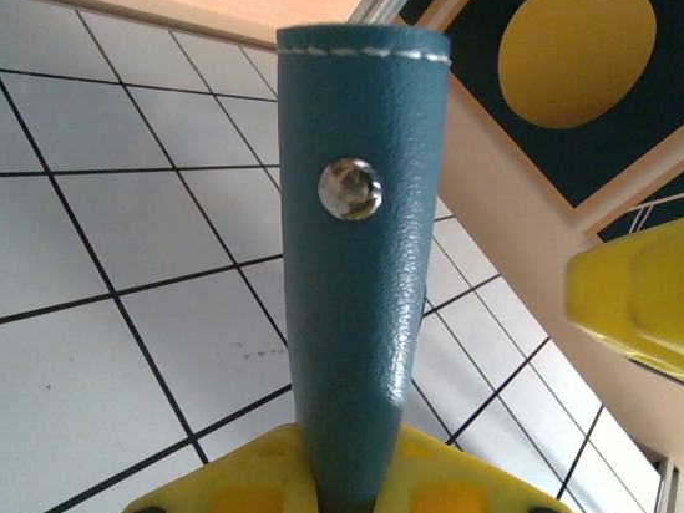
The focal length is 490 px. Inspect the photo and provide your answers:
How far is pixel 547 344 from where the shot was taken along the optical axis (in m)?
0.616

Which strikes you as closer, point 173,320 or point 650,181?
point 173,320

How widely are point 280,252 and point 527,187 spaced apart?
0.410m

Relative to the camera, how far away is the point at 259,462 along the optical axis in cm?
7.5

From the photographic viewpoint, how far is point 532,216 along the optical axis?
2.227 feet

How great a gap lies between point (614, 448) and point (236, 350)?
468 mm

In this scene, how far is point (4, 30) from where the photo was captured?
37.8cm

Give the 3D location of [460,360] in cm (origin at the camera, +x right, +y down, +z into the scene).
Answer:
(11.4, 10.1, 47.7)

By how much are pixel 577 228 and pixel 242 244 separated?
46.4 centimetres

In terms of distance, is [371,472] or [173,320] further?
[173,320]

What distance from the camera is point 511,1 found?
0.661 m

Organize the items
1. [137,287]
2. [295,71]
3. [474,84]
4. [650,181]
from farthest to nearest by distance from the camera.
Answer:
1. [474,84]
2. [650,181]
3. [137,287]
4. [295,71]

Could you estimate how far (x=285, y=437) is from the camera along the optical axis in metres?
0.083

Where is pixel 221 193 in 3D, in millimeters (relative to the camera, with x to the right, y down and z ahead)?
(-102, -53, 415)

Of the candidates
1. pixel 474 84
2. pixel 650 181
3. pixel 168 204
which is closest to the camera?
pixel 168 204

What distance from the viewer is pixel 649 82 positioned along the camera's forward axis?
0.588 metres

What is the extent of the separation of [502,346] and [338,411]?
1.706 feet

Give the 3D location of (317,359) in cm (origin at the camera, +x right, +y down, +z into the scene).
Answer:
(-0.3, 1.3, 6.0)

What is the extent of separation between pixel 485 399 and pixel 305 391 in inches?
17.27

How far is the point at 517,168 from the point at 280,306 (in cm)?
44.8

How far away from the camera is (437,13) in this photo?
0.718 m

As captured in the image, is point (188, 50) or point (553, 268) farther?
point (553, 268)

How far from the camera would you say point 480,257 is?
2.143ft
